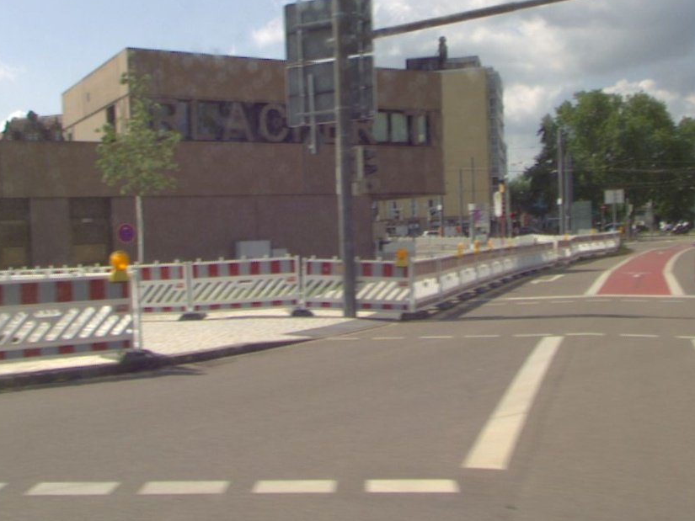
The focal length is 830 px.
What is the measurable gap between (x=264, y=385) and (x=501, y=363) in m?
2.77

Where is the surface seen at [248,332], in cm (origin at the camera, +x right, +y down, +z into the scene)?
(-156, 108, 1274)

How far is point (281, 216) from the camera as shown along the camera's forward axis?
2952 cm

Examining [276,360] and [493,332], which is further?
[493,332]

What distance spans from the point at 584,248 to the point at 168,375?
34.8 metres

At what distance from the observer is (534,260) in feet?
105

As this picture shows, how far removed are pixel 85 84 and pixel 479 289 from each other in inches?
705

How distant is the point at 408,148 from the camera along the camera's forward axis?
107 ft

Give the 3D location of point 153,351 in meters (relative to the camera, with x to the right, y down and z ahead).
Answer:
(-2.44, 1.10, 10.25)

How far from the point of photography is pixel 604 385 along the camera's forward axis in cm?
782

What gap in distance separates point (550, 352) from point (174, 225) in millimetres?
19368

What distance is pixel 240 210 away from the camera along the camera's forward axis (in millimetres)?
28681

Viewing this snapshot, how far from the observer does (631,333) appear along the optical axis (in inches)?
456

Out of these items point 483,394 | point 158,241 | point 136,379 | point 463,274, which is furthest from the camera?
point 158,241

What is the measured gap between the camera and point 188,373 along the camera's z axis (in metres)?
9.50

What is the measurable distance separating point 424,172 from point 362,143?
2.90 meters

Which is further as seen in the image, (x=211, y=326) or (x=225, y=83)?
(x=225, y=83)

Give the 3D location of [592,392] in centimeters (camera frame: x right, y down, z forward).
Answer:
(218, 114, 752)

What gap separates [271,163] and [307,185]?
159 centimetres

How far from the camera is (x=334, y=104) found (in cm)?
1626

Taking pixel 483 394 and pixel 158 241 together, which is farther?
pixel 158 241

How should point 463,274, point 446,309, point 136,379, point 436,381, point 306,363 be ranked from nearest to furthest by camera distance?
point 436,381, point 136,379, point 306,363, point 446,309, point 463,274

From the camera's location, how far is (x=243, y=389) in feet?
26.8
